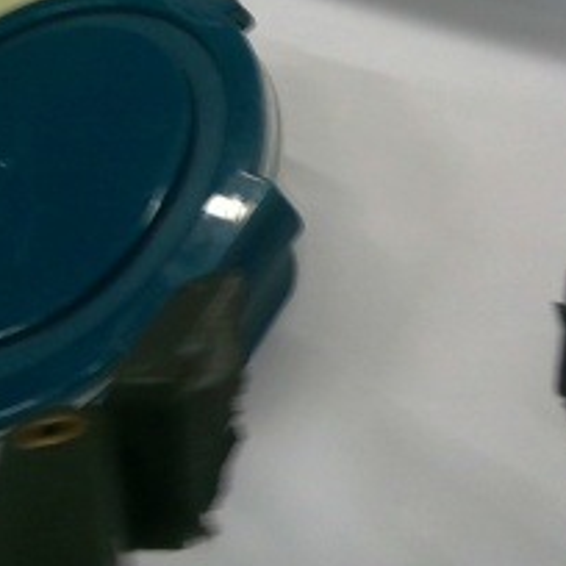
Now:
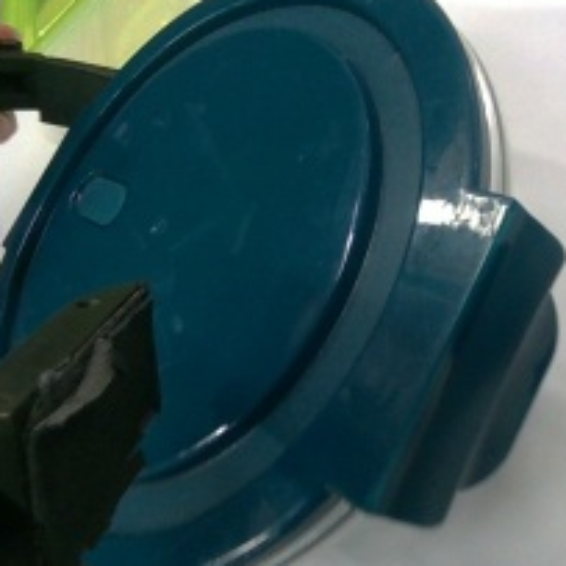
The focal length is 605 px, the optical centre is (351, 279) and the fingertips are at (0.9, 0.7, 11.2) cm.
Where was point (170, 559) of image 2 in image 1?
out of view
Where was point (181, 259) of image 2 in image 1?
[22, 190]
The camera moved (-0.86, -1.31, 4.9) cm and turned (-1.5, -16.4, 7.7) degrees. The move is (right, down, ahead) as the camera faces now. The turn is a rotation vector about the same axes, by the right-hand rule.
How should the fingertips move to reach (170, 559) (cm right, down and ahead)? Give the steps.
Match in image 1: out of view, so can't triangulate
Depth by eye ≈ 10.1 cm
Right of the camera = (x - centre x) × depth / focal length = (170 - 351) × 10.1 / 605 = -3.0 cm
Down from the camera = (y - centre y) × depth / focal length = (559 - 279) × 10.1 / 605 = 4.7 cm
From the fingertips = (right, down, depth) - fingertips = (-3.0, 4.7, 10.1) - (0.9, 0.7, 11.2) = (-3.9, 4.0, -1.1) cm
Is that point where the fingertips would close? no
